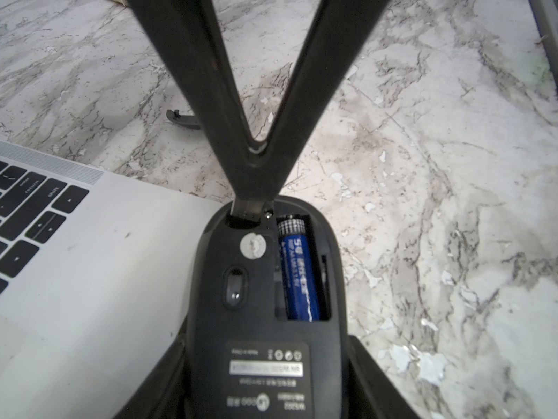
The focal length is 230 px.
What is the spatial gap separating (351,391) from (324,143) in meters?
0.136

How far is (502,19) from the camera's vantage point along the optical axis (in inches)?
10.51

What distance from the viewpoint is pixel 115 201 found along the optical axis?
13.5 cm

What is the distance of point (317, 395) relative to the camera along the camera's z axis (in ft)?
0.232

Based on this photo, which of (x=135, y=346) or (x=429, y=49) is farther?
(x=429, y=49)

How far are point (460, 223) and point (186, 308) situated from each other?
149mm

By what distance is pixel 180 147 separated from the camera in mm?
170

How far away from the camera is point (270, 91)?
0.207m

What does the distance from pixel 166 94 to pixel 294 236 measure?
0.621ft

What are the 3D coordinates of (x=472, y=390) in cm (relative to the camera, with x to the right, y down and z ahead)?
(7.6, 6.6, 9.6)

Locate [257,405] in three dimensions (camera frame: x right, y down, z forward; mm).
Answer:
(-7, 54, 68)

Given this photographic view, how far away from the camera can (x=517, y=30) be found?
0.827 feet

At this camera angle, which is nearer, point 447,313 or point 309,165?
point 447,313

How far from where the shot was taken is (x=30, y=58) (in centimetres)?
25.2

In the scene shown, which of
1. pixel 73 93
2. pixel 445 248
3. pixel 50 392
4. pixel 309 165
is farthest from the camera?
pixel 73 93

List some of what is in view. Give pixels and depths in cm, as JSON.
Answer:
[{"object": "laptop", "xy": [71, 290], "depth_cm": 10.8}]

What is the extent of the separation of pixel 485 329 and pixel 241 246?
0.112m

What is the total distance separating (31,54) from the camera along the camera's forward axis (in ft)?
0.840
